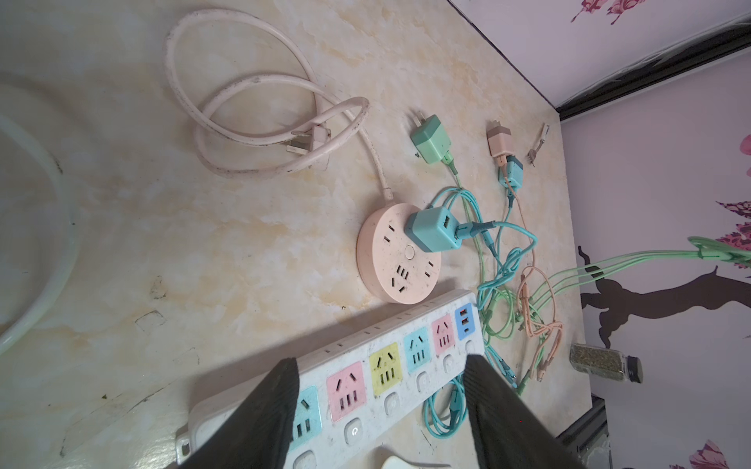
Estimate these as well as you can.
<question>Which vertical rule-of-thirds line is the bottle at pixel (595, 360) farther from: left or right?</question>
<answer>Left</answer>
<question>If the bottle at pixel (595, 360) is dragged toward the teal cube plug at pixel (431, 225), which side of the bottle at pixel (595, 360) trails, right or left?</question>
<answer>Right</answer>
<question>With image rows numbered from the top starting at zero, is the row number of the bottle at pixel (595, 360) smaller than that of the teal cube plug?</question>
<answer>No</answer>
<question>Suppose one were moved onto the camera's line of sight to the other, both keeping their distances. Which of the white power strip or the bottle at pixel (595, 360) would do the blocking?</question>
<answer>The white power strip</answer>
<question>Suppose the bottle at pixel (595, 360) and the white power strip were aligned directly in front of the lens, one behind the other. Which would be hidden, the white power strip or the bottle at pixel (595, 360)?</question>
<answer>The bottle</answer>
